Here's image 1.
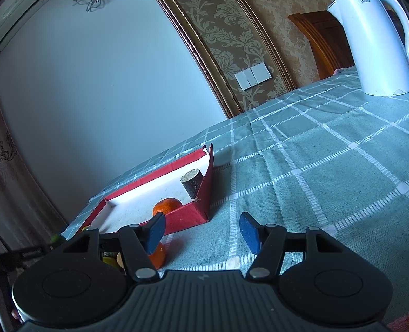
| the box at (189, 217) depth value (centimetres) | 23.0 |
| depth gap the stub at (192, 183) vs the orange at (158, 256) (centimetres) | 9.4 |
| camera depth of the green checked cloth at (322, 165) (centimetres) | 20.5 |
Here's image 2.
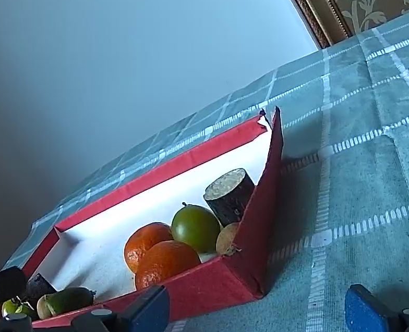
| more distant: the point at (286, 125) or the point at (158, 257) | point at (286, 125) |
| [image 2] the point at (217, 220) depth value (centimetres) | 26.4 |
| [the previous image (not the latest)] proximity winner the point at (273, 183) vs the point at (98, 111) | point at (273, 183) |
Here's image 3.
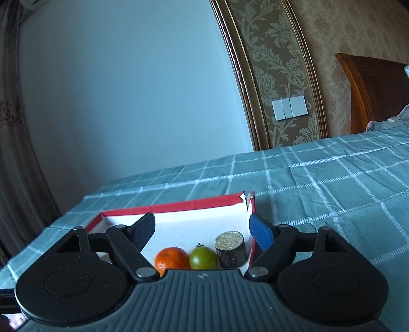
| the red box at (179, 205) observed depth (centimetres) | 32.9 |
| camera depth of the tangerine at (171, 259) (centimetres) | 20.1 |
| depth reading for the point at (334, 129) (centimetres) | 83.4 |
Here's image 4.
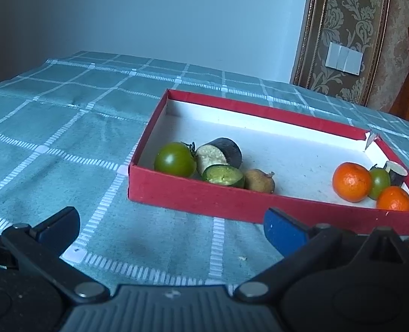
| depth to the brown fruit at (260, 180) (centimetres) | 22.4 |
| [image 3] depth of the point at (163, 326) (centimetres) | 3.4 |
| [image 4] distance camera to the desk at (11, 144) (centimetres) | 23.5 |
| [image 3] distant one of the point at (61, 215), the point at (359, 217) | point at (61, 215) |
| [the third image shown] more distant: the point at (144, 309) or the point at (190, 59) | point at (190, 59) |
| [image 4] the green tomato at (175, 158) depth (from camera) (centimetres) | 22.1 |
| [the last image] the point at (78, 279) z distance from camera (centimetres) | 6.4 |
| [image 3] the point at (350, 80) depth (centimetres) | 68.7 |
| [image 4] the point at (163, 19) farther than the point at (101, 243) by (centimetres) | 58.1 |
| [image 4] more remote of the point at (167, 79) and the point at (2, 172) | point at (167, 79) |
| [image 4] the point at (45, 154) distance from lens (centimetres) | 23.5 |
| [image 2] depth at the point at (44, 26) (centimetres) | 89.8 |
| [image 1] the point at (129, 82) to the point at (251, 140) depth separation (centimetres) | 46.3 |
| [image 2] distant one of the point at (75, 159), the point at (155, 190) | point at (75, 159) |
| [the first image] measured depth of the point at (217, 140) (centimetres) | 51.9 |
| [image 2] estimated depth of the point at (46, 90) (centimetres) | 95.9 |
